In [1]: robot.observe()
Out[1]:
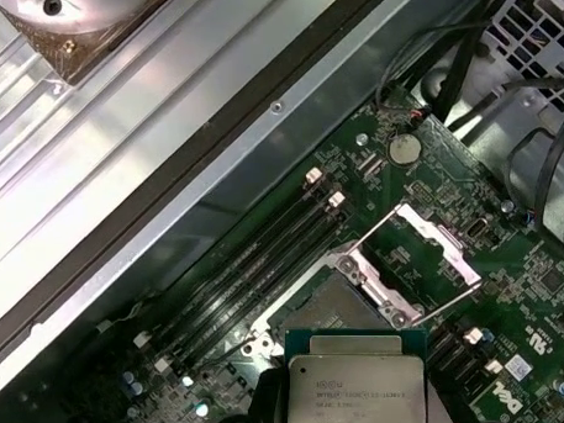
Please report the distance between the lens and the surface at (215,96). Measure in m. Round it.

0.35

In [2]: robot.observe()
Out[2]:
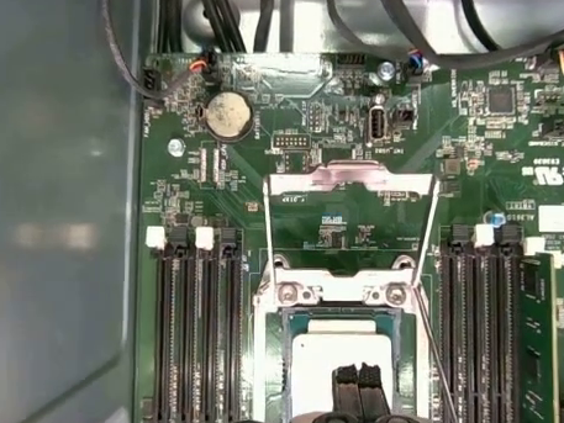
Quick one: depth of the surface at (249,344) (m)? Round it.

0.22

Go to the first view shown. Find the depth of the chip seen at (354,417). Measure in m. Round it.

0.15

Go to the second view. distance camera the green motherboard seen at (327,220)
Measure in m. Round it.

0.22

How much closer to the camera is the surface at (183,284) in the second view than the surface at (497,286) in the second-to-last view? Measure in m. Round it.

0.08

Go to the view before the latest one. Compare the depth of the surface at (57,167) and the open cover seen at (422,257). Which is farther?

surface at (57,167)

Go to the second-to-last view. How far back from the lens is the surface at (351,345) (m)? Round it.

0.15

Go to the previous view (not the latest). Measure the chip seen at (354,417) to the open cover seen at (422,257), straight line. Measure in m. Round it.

0.18

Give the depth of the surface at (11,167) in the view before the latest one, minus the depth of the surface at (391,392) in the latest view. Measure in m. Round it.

0.16

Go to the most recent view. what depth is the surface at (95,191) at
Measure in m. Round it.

0.18

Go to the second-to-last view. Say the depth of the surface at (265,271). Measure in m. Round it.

0.31

